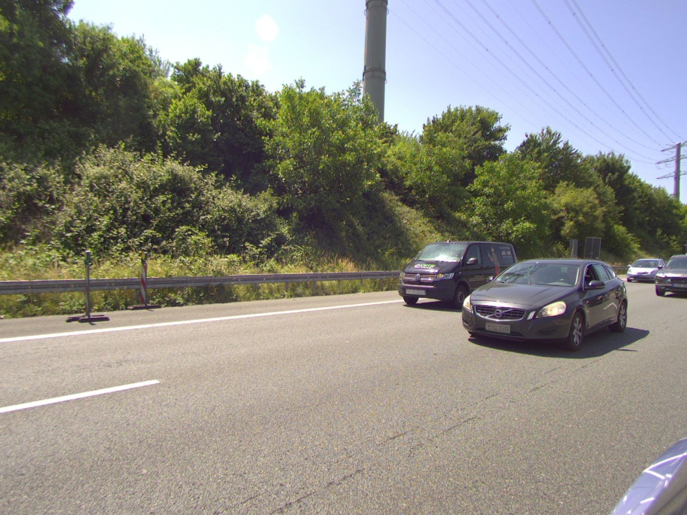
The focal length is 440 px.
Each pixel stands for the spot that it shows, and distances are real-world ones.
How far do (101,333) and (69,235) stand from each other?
25.1 ft

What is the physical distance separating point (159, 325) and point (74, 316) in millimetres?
2094

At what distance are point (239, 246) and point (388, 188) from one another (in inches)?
714

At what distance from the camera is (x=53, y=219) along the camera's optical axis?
13.9m

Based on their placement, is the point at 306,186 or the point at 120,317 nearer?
the point at 120,317

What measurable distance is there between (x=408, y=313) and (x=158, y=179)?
1155 centimetres

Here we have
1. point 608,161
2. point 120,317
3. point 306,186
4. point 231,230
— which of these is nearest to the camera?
point 120,317

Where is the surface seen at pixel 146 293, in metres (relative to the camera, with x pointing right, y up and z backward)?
(-5.67, -0.99, -12.15)

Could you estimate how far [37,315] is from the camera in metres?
9.68

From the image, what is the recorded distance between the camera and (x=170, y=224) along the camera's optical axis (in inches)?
645

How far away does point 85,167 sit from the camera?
16234 millimetres

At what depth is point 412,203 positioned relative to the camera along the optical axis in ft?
113

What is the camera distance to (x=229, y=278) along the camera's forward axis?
45.6ft

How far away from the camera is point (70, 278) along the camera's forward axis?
1171 cm

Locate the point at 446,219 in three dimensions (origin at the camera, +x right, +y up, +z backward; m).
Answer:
(7.87, 2.82, -34.49)

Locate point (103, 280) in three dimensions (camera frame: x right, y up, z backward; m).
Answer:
(-6.36, -0.58, -11.14)

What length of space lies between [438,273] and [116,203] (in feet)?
38.5

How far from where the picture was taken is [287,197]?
2231cm

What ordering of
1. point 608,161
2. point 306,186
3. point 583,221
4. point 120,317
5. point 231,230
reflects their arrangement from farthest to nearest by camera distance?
point 608,161, point 583,221, point 306,186, point 231,230, point 120,317

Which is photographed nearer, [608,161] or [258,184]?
[258,184]

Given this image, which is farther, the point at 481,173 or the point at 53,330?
the point at 481,173

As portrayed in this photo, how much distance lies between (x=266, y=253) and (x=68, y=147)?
9.56 meters

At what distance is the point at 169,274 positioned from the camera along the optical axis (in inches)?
492
